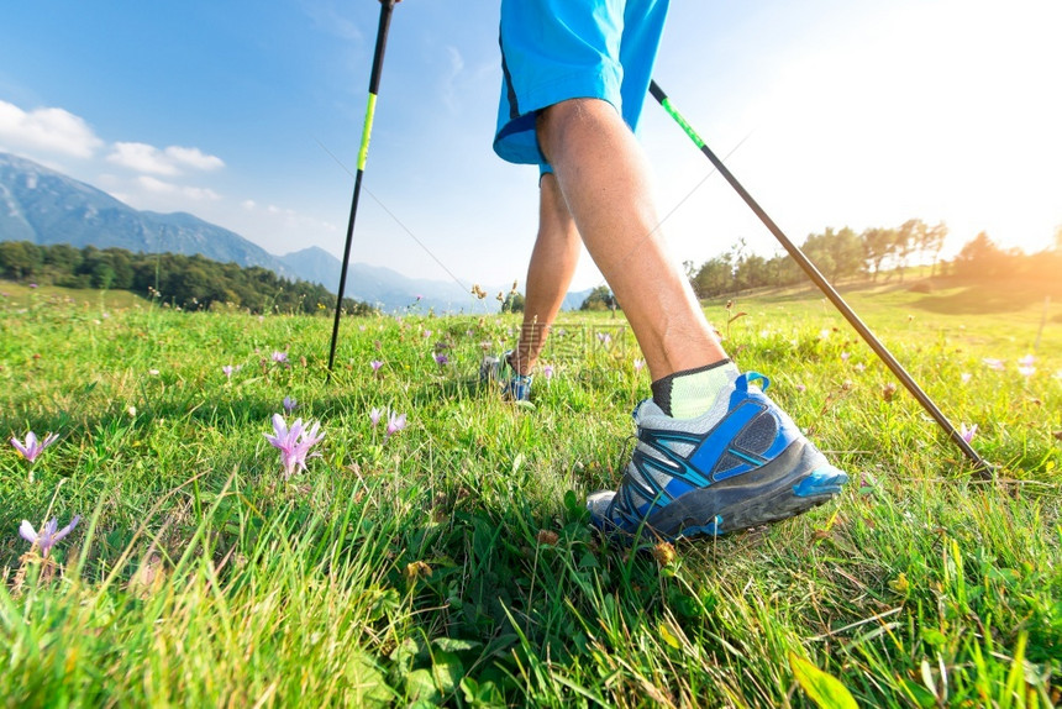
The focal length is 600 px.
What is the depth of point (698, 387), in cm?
64.0
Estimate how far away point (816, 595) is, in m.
0.53
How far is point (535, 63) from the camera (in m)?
0.76
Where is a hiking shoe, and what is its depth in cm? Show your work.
Pixel: (718, 468)
Opposite edges: (587, 498), (814, 448)
Apparent size = √((814 - 587)² + (498 - 448)²) = 232 px
Real size ≈ 24.1 cm
Depth = focal length · real size / apparent size = 600 · 24.1 / 232 = 62.3 cm
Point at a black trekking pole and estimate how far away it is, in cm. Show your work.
Pixel: (831, 293)
Opposite edges: (650, 85), (990, 474)
Apparent size = √((990 - 650)² + (474 - 85)²) = 517 px
Real size ≈ 72.7 cm
Depth = focal length · real size / apparent size = 600 · 72.7 / 517 = 84.4 cm
